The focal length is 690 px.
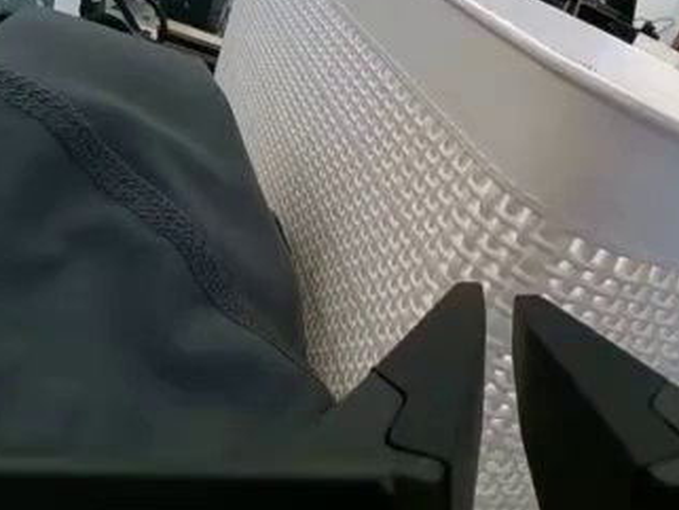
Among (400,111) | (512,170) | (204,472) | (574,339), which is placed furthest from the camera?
(400,111)

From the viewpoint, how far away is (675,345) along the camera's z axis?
0.413 ft

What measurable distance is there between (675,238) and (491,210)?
3.2cm

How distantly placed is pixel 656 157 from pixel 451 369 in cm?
5.3

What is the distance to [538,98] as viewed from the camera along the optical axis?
4.32 inches

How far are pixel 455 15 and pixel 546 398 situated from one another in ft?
0.275

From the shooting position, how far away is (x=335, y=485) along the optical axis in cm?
3.6

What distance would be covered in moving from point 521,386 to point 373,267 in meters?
0.068

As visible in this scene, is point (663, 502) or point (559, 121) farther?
point (559, 121)

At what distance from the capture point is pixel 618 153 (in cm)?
10.2

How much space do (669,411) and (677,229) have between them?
2.18 inches

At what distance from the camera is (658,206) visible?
0.107 m

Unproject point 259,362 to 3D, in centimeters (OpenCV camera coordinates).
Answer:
(-1.6, 2.2, 14.8)

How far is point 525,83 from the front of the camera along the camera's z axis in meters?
0.113

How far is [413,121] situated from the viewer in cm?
14.8

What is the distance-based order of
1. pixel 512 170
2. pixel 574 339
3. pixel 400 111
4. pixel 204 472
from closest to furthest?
pixel 204 472, pixel 574 339, pixel 512 170, pixel 400 111

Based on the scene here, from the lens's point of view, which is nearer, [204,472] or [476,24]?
[204,472]

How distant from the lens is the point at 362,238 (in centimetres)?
16.9

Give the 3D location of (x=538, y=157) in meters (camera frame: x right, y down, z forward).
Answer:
(0.033, -0.016, 0.109)

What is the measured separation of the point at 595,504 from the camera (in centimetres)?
6.9

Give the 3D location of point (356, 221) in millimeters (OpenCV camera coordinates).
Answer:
(5, -9, 172)
